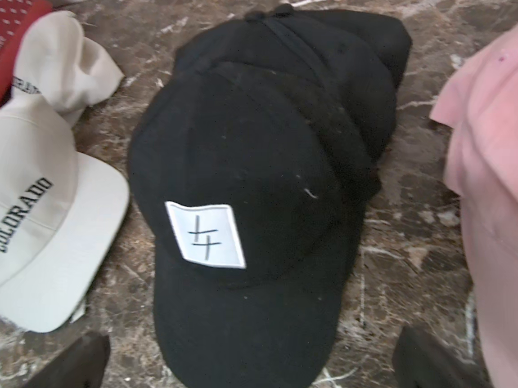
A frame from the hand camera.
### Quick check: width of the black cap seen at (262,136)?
About 7.0 inches.

